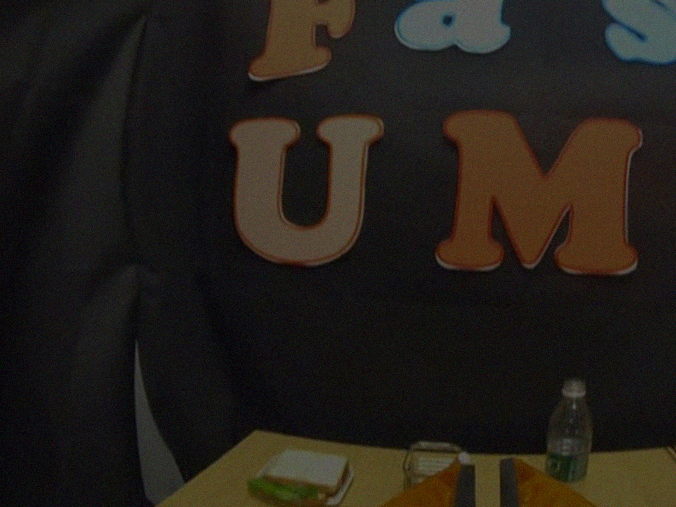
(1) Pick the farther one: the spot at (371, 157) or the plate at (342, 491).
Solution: the spot at (371, 157)
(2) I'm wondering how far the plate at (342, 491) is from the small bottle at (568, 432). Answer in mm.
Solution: approximately 322 mm
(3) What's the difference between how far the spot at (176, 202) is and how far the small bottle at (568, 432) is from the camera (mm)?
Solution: approximately 428 mm
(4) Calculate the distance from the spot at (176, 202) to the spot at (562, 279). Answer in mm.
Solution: approximately 764 mm
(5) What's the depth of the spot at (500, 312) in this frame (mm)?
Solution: approximately 745 mm
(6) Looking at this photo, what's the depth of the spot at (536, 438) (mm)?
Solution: approximately 722 mm
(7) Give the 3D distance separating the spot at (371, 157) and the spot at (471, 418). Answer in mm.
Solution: approximately 550 mm
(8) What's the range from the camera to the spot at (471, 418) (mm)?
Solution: approximately 771 mm
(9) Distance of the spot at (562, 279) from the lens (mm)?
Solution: approximately 700 mm
